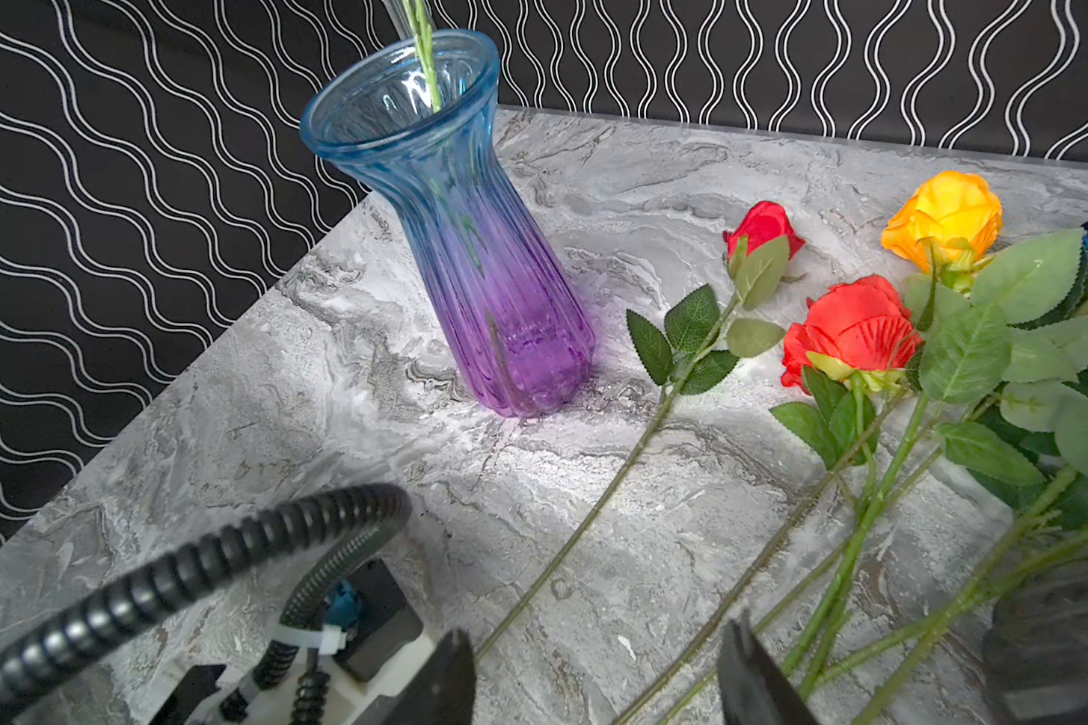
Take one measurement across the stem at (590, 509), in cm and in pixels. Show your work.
Real size ~ 29.5 cm
Edges: (483, 658), (740, 302)
Apparent size = sqrt((740 - 483)**2 + (658 - 302)**2) = 439 px
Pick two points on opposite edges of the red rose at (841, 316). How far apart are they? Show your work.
Real size ~ 5.0 cm
Edges: (835, 286), (852, 368)
Apparent size = sqrt((852 - 835)**2 + (368 - 286)**2) = 84 px
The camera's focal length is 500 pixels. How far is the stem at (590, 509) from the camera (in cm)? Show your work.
Depth = focal length * real size / apparent size = 500 * 29.5 / 439 = 33.6 cm
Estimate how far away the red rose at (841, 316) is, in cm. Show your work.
Depth = focal length * real size / apparent size = 500 * 5.0 / 84 = 29.8 cm
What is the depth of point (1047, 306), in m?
0.29
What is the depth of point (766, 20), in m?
0.48
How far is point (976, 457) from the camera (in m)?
0.27
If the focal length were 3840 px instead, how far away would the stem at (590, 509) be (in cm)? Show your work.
Depth = focal length * real size / apparent size = 3840 * 29.5 / 439 = 258.0 cm
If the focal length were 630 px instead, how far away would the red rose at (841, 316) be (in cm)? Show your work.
Depth = focal length * real size / apparent size = 630 * 5.0 / 84 = 37.5 cm
